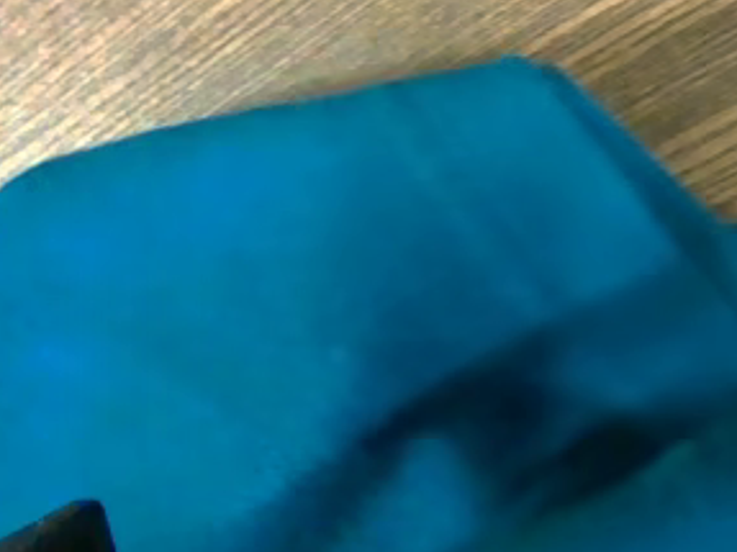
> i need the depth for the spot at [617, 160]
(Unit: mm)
143mm.
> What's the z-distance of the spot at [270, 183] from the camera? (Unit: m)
0.176m.
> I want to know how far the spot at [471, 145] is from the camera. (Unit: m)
0.155m.
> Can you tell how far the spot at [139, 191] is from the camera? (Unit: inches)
7.6in.
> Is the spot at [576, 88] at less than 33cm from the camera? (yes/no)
Yes.
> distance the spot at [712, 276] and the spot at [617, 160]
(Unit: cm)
2.7cm.
